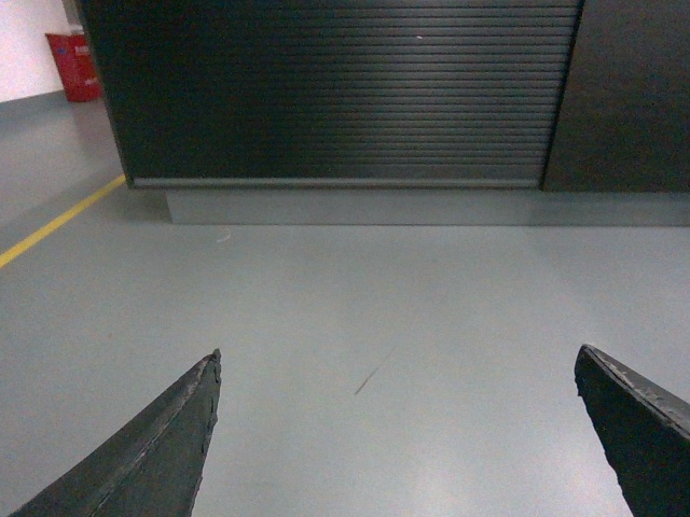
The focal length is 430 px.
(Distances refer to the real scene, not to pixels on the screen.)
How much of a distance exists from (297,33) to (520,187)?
2.602 ft

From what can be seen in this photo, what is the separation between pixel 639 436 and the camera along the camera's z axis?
7.9cm

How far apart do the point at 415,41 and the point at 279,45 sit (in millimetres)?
369

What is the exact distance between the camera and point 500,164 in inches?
51.58

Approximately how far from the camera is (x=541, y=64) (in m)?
1.162

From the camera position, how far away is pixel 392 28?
114.8 cm

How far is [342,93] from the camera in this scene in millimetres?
1240

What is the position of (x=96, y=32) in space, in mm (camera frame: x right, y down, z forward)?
(-713, -652, 1194)

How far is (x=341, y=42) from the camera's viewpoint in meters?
1.172

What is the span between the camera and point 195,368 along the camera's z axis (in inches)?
3.66

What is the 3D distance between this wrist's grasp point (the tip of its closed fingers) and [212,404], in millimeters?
42

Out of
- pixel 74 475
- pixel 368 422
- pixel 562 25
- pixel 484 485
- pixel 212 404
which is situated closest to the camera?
pixel 74 475

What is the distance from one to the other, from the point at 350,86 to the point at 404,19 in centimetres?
21.9

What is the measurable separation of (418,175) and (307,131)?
363 millimetres

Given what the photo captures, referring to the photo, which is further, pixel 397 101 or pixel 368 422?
pixel 397 101

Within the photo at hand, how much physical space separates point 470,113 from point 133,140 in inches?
40.48

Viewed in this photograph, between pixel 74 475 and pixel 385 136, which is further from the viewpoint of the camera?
pixel 385 136

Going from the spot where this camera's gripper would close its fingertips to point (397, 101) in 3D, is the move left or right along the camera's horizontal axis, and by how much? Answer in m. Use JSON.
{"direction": "right", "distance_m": 0.115}

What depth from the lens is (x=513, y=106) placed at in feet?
4.026

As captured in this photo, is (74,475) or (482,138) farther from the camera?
(482,138)

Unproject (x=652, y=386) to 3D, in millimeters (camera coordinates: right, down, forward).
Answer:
(56, 22, 82)

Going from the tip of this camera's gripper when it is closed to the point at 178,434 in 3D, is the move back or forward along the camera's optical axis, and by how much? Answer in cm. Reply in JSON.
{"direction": "back", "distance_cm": 2.1}

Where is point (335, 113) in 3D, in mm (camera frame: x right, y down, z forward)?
(-53, -452, 1268)

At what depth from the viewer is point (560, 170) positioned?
4.224 ft

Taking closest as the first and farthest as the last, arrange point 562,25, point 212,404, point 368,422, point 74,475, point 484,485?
1. point 74,475
2. point 212,404
3. point 484,485
4. point 368,422
5. point 562,25

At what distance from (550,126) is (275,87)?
0.797 m

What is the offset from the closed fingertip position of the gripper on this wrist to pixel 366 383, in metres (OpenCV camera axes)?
(0.015, 0.215, 0.781)
